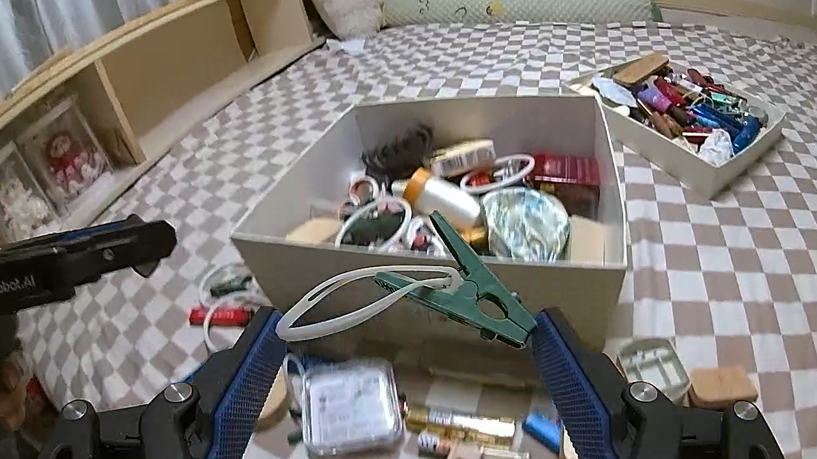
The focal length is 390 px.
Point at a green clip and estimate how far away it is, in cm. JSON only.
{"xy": [515, 327], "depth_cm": 11.5}
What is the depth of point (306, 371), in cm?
29.2
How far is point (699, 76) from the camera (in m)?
0.517
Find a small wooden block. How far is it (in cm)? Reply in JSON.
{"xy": [720, 388], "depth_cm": 19.4}
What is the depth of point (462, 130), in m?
0.463
